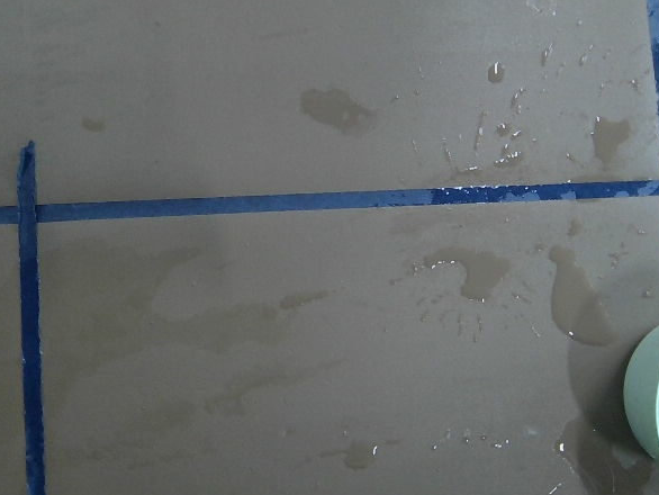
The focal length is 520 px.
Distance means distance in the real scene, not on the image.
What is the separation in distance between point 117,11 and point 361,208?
184 mm

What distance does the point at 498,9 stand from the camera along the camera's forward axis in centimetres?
33.0

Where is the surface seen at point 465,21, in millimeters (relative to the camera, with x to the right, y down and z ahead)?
(85, -142, 327)

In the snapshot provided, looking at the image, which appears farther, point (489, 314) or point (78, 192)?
point (489, 314)

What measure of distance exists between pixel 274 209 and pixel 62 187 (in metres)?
0.121

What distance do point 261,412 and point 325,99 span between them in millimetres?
189

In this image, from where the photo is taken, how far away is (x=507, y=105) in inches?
12.90

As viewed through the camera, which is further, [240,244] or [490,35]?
[490,35]

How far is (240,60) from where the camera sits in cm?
31.1

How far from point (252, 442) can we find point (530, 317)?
0.183 metres

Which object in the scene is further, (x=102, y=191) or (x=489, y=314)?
(x=489, y=314)

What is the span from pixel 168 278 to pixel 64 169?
0.280ft

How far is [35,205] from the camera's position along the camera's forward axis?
296mm

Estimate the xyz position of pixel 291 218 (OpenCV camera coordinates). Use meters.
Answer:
(-0.022, -0.017, 0.311)

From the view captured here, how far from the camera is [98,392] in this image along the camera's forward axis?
29.5cm

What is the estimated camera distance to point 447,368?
317 mm

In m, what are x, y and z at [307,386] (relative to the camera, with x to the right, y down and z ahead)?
(-0.013, 0.082, 0.308)

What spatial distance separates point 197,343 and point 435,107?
0.202 meters

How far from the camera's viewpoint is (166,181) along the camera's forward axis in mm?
304

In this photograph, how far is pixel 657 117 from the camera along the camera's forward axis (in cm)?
33.8

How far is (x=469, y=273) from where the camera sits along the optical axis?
0.321 meters
